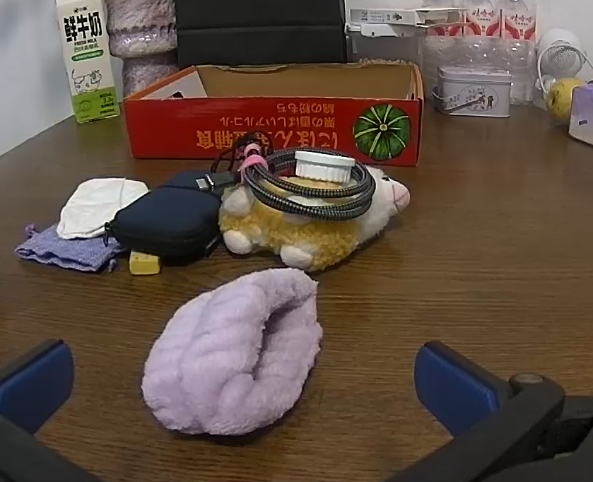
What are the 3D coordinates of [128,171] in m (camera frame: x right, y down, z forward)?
(-0.184, -0.076, 0.555)

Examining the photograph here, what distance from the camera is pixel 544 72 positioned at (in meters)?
0.727

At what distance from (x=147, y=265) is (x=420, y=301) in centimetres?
18.5

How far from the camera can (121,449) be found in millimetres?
220

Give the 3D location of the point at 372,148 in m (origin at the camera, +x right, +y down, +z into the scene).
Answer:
(0.079, -0.093, 0.527)

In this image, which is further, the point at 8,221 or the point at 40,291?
the point at 8,221

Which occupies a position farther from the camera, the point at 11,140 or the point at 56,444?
the point at 11,140

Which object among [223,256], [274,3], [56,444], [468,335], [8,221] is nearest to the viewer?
[56,444]

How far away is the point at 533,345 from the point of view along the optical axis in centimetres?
27.5

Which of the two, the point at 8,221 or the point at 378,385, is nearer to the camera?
the point at 378,385

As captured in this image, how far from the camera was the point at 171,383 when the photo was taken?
213mm

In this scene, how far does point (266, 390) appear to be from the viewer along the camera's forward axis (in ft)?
0.709

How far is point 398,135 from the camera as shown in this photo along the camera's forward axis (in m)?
0.514

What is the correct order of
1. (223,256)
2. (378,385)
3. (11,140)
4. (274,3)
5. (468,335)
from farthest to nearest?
(11,140) > (274,3) > (223,256) > (468,335) > (378,385)

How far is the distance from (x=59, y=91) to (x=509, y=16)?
0.836m

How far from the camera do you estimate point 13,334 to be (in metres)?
0.296

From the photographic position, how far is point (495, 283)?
33.5cm

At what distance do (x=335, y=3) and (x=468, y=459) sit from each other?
0.718 meters

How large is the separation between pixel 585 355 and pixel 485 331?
0.208ft

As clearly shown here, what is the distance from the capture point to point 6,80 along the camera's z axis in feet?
3.083

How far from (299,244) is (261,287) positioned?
102 mm

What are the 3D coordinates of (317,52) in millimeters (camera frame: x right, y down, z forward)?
(34, -270, 723)

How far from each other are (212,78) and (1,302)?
51.7 centimetres
